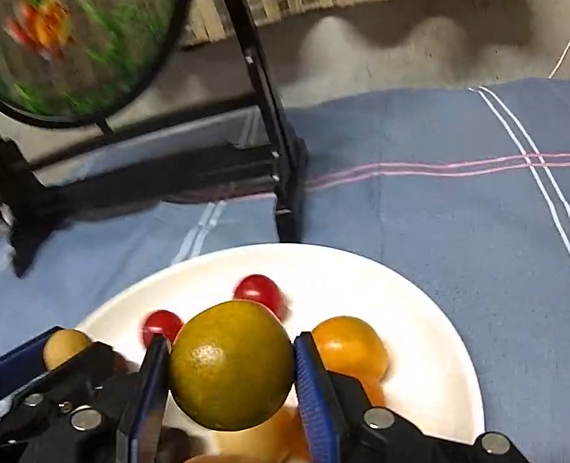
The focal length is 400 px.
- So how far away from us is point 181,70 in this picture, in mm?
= 986
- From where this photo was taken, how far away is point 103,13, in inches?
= 11.5
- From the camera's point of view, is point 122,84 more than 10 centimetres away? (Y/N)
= Y.
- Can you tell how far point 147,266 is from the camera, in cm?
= 33.6
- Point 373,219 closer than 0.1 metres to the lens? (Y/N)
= N.
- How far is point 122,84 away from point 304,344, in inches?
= 12.6
